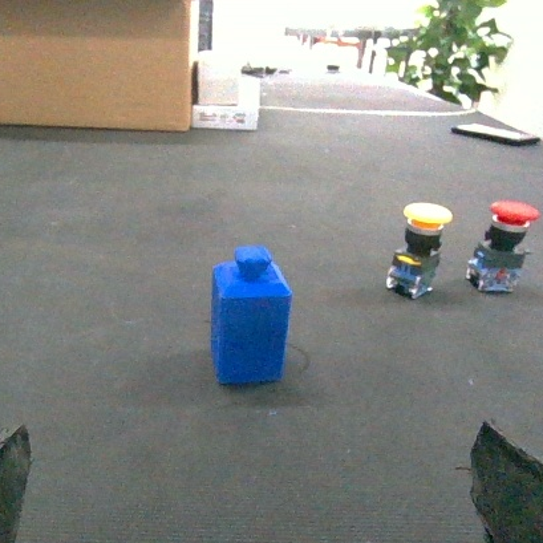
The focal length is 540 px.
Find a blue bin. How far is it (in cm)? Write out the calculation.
Pixel: (251, 292)
Opposite edges: (251, 246), (251, 383)
Size in the image = 383 − 246 = 137 px
True size ≈ 9.4 cm
Depth = focal length × true size / size in the image = 540 × 9.4 / 137 = 37.1 cm
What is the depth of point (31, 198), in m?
0.72
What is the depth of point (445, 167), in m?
0.92
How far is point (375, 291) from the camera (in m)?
0.50
